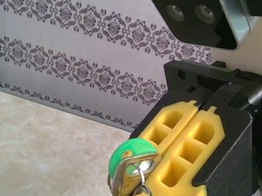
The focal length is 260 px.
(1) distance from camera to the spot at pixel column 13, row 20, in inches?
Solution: 27.0in
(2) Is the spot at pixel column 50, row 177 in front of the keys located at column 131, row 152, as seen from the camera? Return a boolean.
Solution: False
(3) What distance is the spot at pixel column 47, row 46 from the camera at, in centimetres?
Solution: 69.3cm
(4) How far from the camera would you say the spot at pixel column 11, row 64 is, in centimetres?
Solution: 73.9cm
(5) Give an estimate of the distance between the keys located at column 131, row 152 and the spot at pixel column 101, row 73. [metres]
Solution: 0.588m
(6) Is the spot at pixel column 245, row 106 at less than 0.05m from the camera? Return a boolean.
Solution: False
